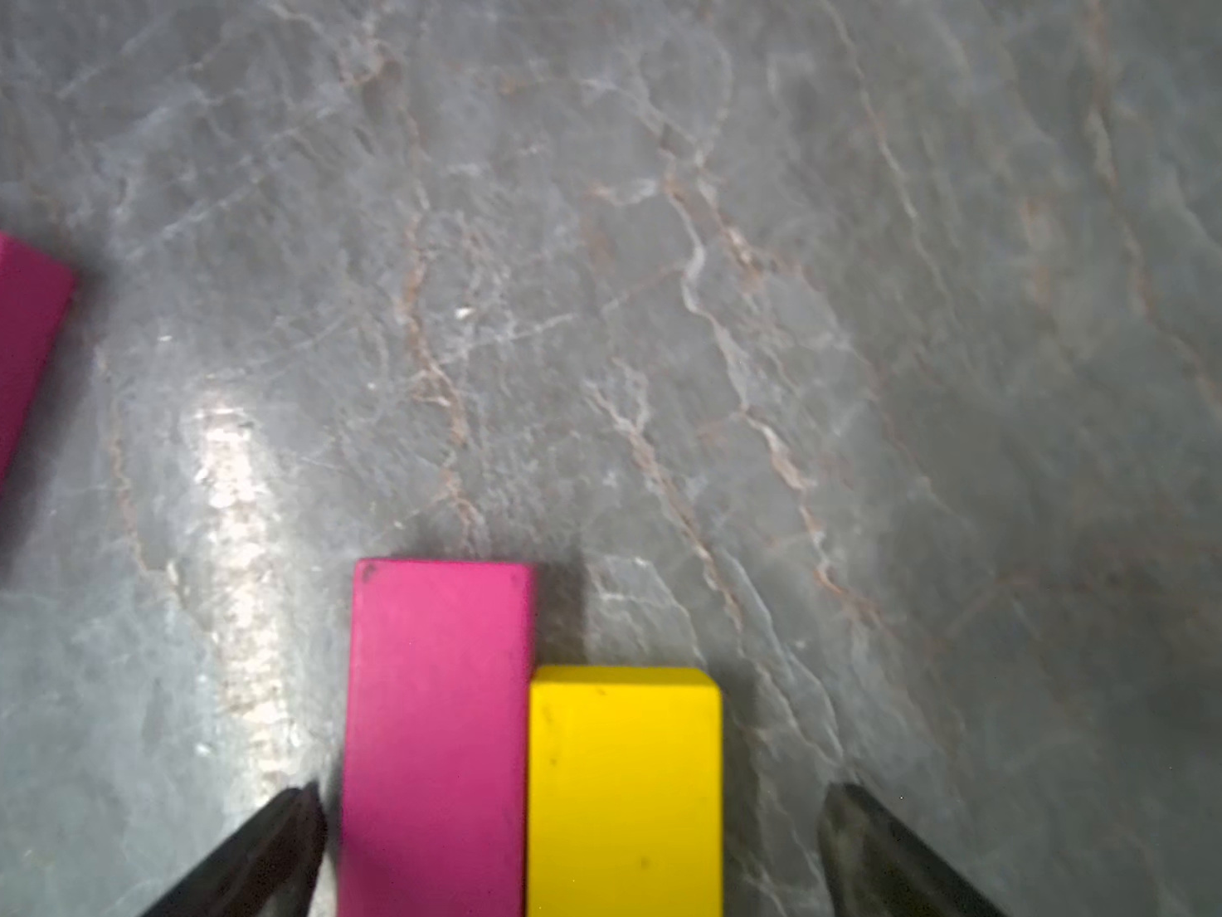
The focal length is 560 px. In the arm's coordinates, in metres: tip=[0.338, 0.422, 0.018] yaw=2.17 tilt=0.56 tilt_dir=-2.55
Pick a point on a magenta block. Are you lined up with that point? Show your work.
Magenta block: pixel (433, 768)
Going straight down, the gripper lands at: (575, 813)
Offset right in the picture ≈ -0.022 m
Offset up in the picture ≈ 0.010 m
Picture right, in the arm's axes = (cos(yaw), sin(yaw)) = (cos(2.17), sin(2.17)) = (-0.564, 0.826)
Picture up, in the arm's axes = (-sin(yaw), cos(yaw)) = (-0.826, -0.564)
Move = offset right · picture right + offset up · picture up = -0.022 · (-0.564, 0.826) + 0.010 · (-0.826, -0.564) = (0.004, -0.024) m
Target = tip + move = (0.338, 0.422) + (0.004, -0.024) = (0.342, 0.398) m
Length of the move = √(0.004² + (-0.024)²) = 0.024 m
Lined up (within 0.02 m)? 0.024 ≥ 0.02, so no
